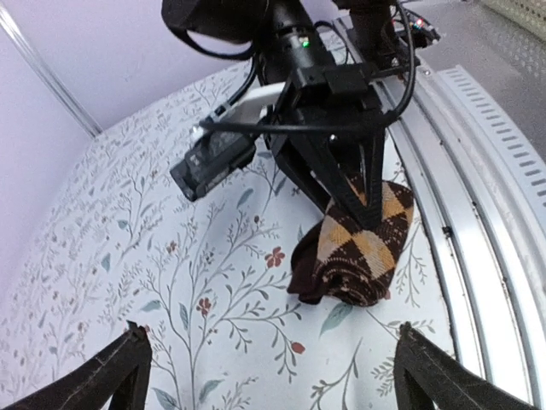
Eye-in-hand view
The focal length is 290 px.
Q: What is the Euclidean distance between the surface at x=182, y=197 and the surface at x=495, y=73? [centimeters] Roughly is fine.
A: roughly 41 cm
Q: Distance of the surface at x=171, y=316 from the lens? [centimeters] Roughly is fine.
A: roughly 24 cm
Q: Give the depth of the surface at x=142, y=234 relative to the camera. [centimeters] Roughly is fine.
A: roughly 33 cm
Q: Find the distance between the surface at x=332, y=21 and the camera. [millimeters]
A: roughly 534 mm
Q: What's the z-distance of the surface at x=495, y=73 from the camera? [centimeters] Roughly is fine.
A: roughly 25 cm
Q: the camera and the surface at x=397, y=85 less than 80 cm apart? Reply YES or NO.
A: YES
